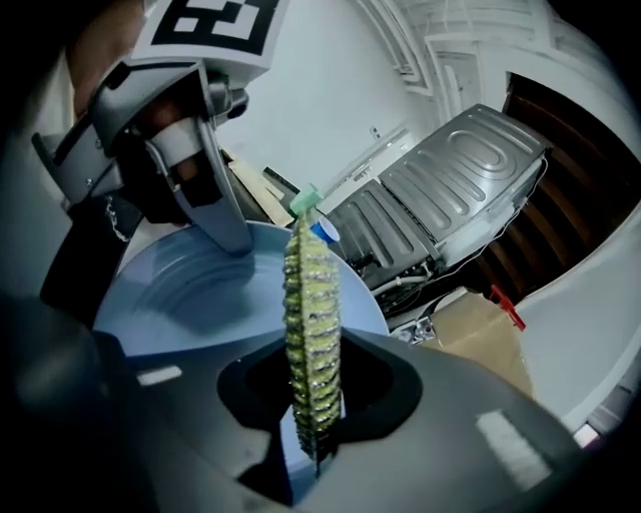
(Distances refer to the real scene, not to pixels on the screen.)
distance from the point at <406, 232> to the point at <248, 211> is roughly 56 centimetres
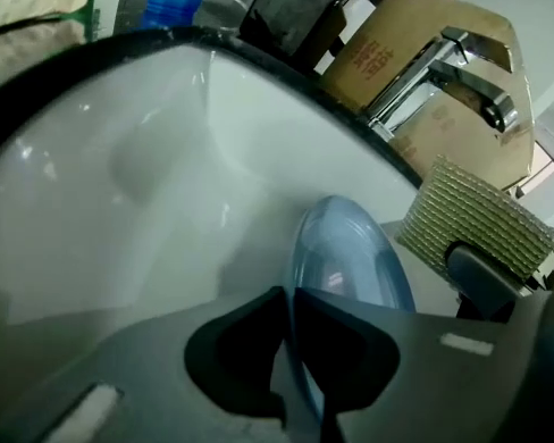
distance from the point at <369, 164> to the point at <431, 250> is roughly 12 centimetres
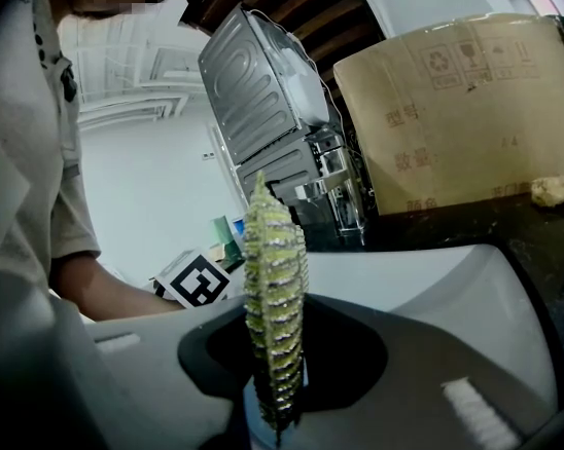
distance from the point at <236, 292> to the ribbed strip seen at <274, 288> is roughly 28 centimetres
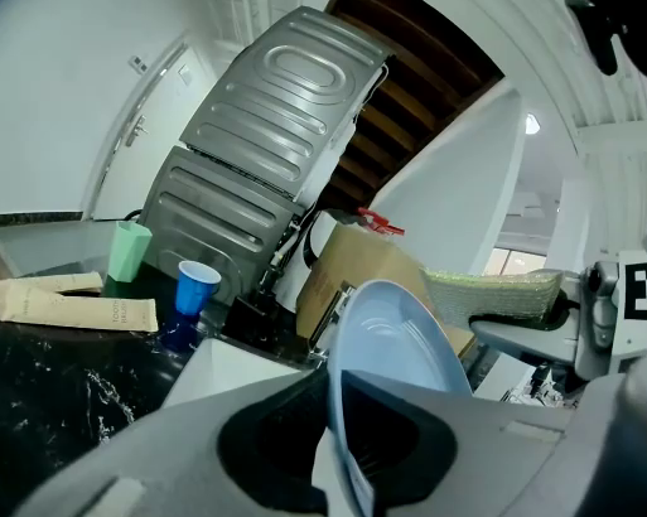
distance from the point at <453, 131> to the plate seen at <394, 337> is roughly 195 centimetres
